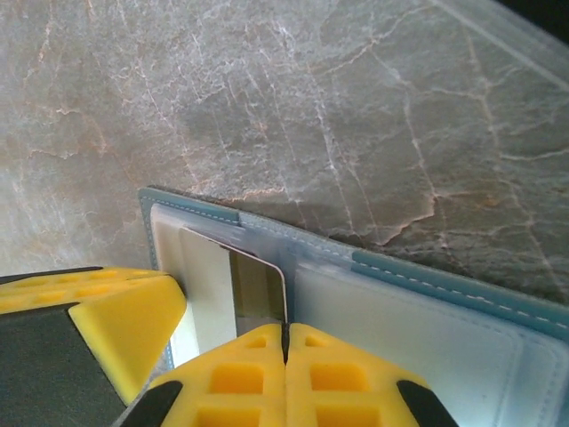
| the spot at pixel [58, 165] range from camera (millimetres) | 192 |
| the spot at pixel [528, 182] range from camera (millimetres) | 65 |
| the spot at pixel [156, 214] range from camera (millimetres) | 142 |
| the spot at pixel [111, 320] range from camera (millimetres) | 105 |
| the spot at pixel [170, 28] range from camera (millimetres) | 105 |
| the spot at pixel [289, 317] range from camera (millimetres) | 111 |
